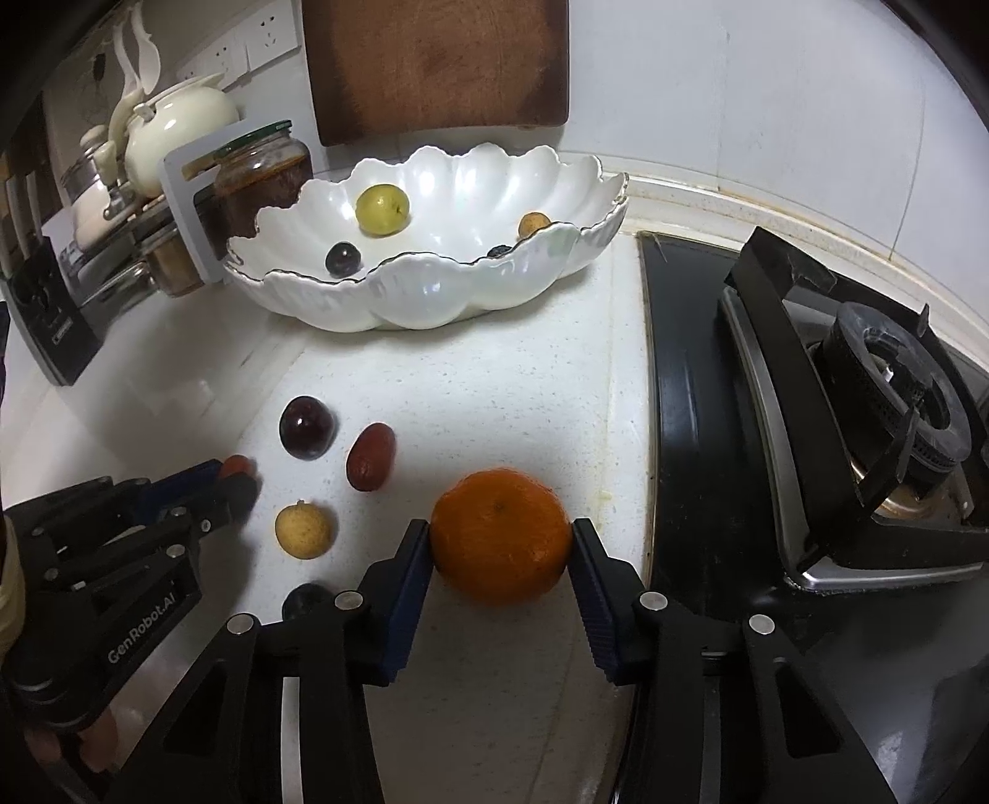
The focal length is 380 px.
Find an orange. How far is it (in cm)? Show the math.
Position in the image: (499, 529)
Endpoints: (431, 547), (569, 526)
Size in the image = sqrt((569 - 431)^2 + (547 - 526)^2) = 140 px
Actual size: about 4.0 cm
Distance = focal length * actual size / size in the image = 380 * 4.0 / 140 = 10.9 cm
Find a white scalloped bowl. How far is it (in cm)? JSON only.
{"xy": [431, 274], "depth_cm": 14.1}
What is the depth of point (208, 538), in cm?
13.6
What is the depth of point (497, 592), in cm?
10.0
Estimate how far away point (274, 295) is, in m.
0.162
